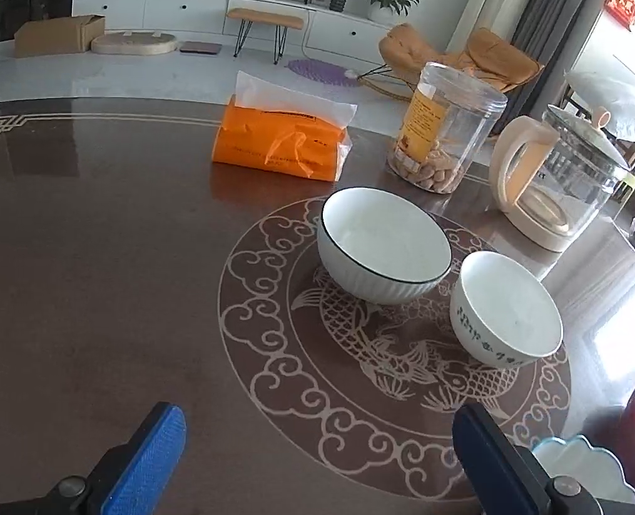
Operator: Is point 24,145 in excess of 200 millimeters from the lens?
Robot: yes
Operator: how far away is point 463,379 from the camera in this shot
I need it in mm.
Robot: 286 millimeters
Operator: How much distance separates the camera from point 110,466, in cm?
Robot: 7.1 centimeters
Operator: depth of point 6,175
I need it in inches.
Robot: 12.5 inches
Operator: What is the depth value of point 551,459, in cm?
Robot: 20.3 centimeters
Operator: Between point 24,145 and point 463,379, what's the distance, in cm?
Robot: 54.3 centimeters
